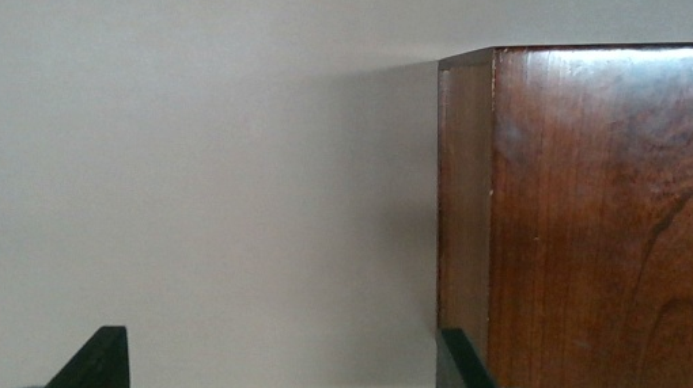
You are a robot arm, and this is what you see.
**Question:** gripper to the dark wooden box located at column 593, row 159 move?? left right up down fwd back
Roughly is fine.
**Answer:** right by 23 cm / up by 4 cm / forward by 25 cm

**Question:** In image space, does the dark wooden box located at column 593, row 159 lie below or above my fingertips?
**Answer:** above

